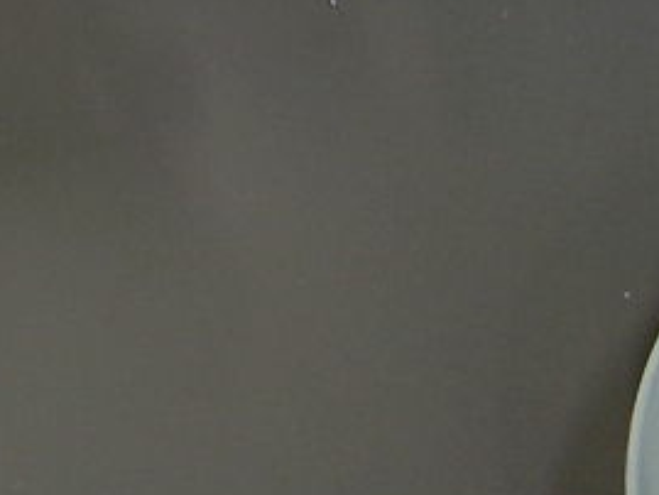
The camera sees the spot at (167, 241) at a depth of 37.2 cm.
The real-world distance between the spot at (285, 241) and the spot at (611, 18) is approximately 13.9 cm.
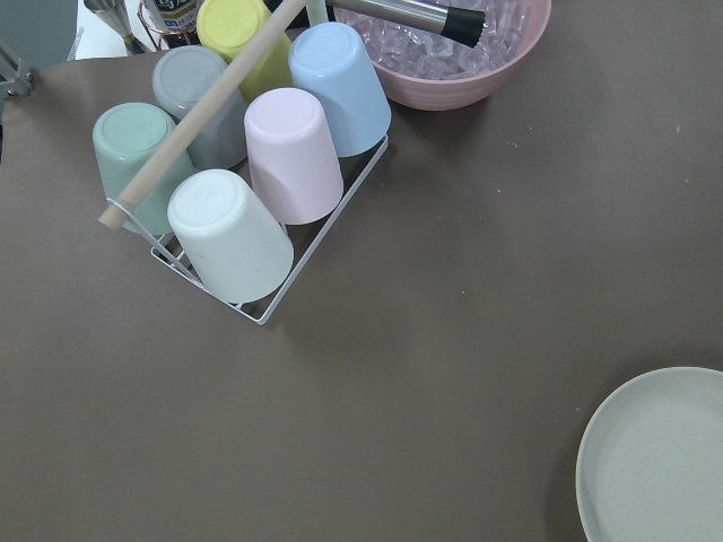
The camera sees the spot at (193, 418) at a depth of 46.3 cm.
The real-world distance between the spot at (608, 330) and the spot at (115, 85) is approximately 57.2 cm.
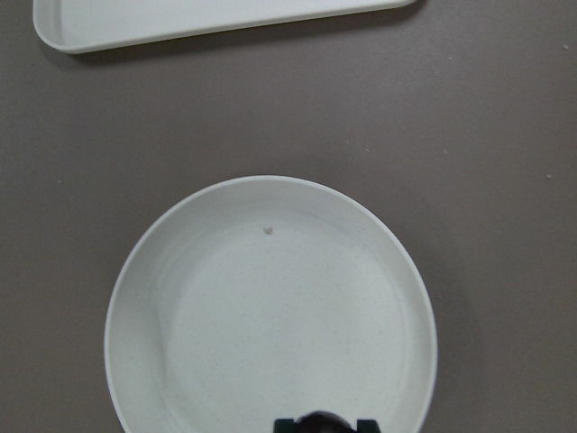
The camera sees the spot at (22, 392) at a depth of 28.5 cm.
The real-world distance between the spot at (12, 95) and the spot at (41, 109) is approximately 3.0 cm.
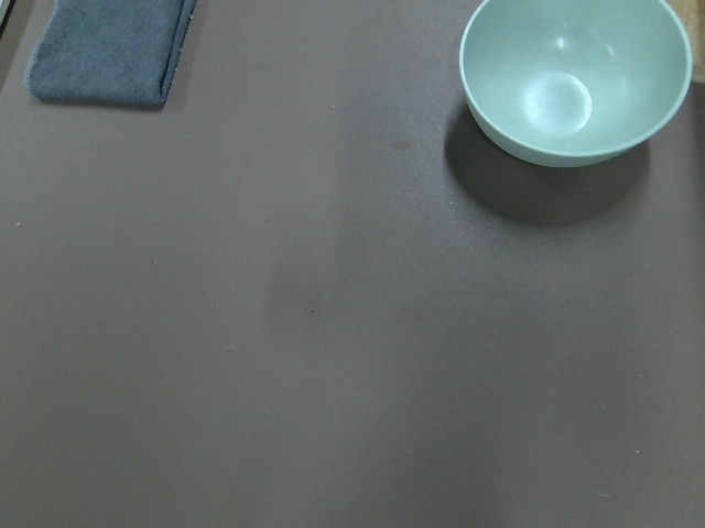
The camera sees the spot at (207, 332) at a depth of 35.4 cm.
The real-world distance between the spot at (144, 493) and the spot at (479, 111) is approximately 32.2 cm.
